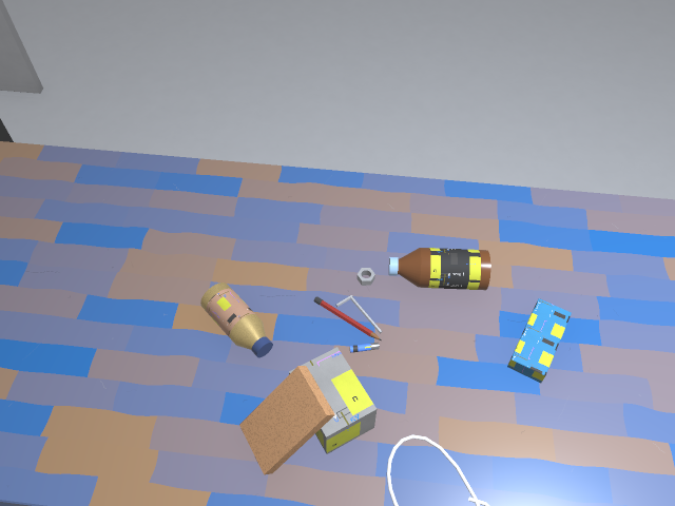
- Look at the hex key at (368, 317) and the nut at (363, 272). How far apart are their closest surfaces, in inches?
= 1.1
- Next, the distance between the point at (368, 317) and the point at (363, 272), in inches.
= 3.3
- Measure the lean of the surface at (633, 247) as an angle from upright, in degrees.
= 90
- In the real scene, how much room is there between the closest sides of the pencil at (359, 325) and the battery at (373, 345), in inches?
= 0.2
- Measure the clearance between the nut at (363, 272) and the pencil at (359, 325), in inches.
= 2.5
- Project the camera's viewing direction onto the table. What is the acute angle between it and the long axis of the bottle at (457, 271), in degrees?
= 87
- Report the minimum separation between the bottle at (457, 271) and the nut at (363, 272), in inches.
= 0.9
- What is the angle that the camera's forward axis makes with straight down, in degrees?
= 37
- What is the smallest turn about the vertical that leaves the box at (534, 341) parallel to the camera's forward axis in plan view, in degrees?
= 30
